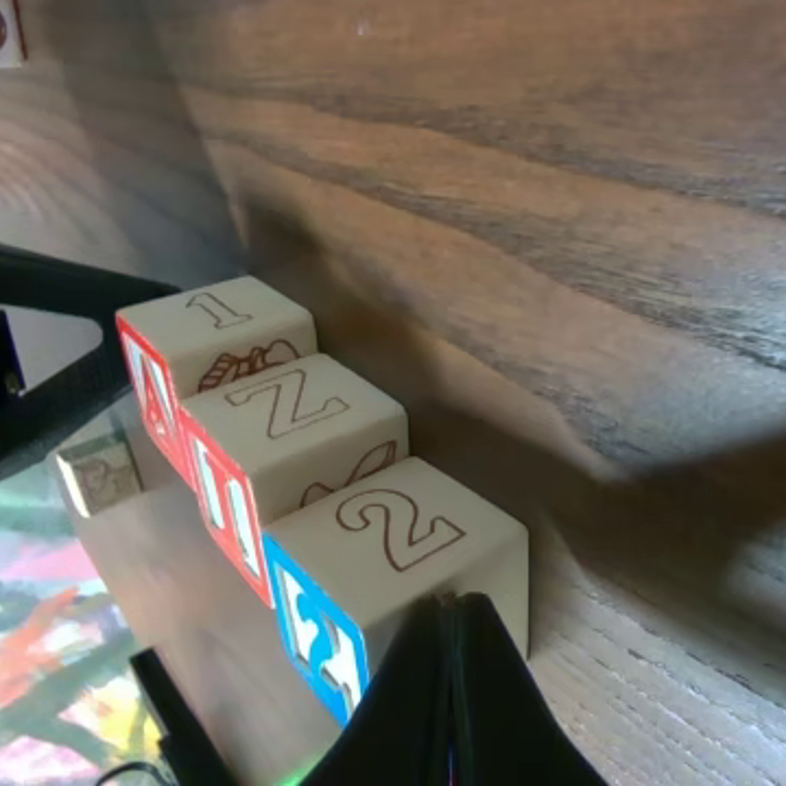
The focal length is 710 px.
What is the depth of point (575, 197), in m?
0.077
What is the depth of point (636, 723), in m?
0.100
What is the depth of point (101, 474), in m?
0.352
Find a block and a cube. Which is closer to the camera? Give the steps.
Block: at (400, 538), depth ≈ 10.4 cm
Cube: at (212, 335), depth ≈ 13.1 cm
Depths: 10.4 < 13.1
Answer: block
